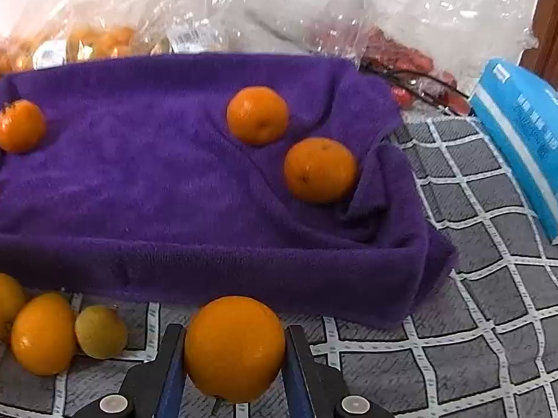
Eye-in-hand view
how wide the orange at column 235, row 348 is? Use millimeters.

Roughly 30 mm.

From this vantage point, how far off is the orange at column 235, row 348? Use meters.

0.098 m from the camera.

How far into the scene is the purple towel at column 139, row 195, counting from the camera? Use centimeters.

Roughly 21.5 cm.

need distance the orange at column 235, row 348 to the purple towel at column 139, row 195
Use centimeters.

~14.2 cm

